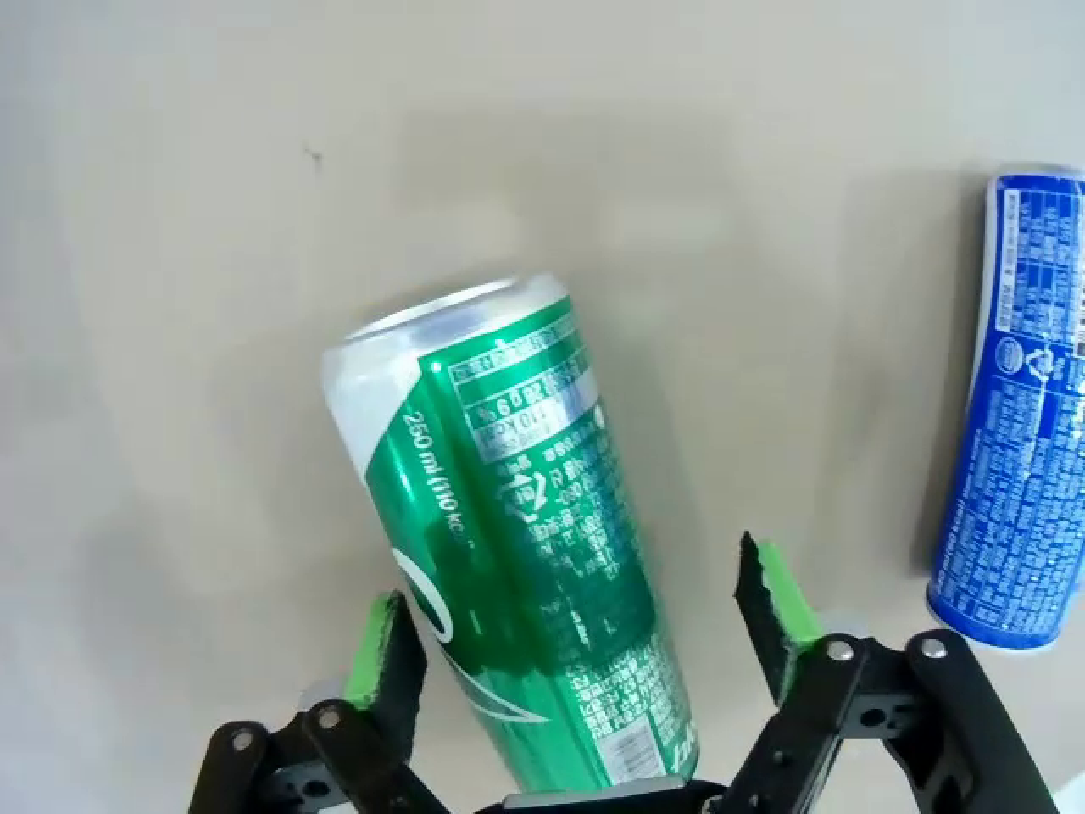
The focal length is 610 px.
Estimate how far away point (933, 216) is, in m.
0.146
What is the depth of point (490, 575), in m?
0.111
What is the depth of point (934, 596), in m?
0.159
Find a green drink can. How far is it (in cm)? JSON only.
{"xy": [465, 402], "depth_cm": 10.3}
